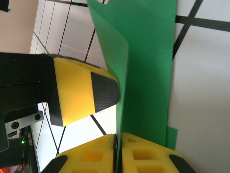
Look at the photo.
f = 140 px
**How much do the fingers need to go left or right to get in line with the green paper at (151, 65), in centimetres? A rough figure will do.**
Maybe 2 centimetres to the right.

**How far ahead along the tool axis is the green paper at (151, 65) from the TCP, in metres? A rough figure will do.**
Around 0.02 metres forward.

